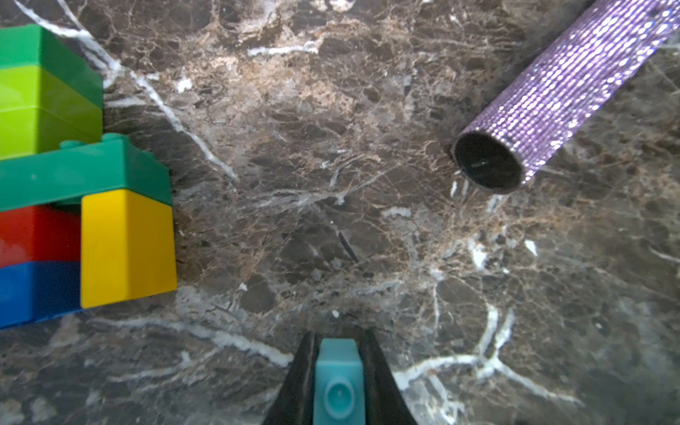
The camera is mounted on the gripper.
Pick the farther one: the spot at (335, 281) or the light blue brick located at (338, 383). Answer in JSON.
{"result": "spot at (335, 281)"}

How far back from the lens is the worktop located at (332, 183)? (Unit: millimetres) Answer in JSON.
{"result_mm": 130}

Is it the case that the spot at (299, 364) lies farther from the camera than the spot at (59, 351)? Answer in JSON.
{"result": false}

Find the distance between the light blue brick located at (338, 383) and the worktop located at (332, 183). (Unit: millimetres) Answer in JSON.
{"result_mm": 84}

Work out which of the spot at (304, 364) and the spot at (159, 227) is closer to the camera. Answer in JSON.
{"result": "spot at (304, 364)"}

Depth reading at the spot at (254, 259)? (Unit: millimetres) Answer in JSON.
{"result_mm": 119}

Report the depth value at the spot at (511, 101). (Unit: millimetres) Answer in JSON.
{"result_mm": 109}

